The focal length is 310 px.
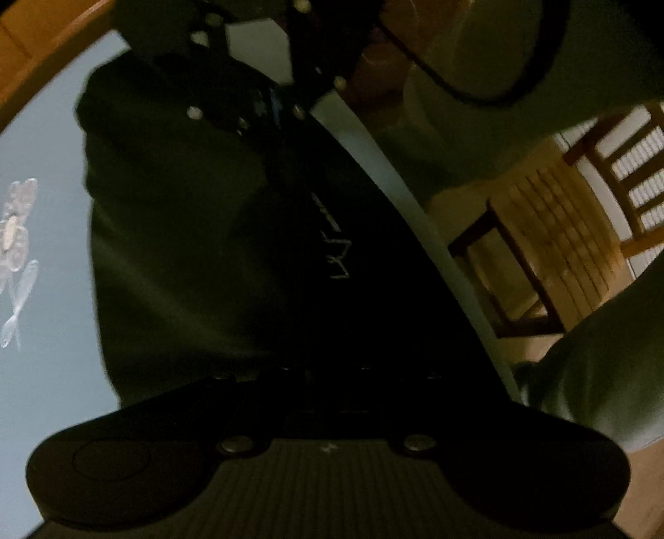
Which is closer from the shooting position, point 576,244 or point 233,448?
point 233,448

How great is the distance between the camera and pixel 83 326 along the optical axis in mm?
210

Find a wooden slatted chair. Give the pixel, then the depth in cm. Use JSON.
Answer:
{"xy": [539, 249], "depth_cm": 46.6}

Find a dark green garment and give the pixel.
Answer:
[174, 249]

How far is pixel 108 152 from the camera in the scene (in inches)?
7.80

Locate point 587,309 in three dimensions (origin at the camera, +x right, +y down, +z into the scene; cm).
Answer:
(49.9, 6.0, 44.6)

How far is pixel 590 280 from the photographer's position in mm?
455

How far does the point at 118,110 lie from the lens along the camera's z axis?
201 millimetres

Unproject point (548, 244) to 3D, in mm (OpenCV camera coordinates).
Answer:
(403, -63, 468)

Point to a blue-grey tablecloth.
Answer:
(45, 373)

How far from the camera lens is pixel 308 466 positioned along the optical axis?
0.178 feet

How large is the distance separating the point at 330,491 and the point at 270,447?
19 mm

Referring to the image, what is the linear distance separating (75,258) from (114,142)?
4.59 inches

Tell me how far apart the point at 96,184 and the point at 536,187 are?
66.9 cm

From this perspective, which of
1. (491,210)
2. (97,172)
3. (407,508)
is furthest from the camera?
(491,210)

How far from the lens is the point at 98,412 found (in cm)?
19.5

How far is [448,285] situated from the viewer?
211 millimetres

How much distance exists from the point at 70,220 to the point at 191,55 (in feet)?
0.870

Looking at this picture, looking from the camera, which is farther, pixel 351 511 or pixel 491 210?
pixel 491 210

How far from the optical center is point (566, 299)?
0.451m
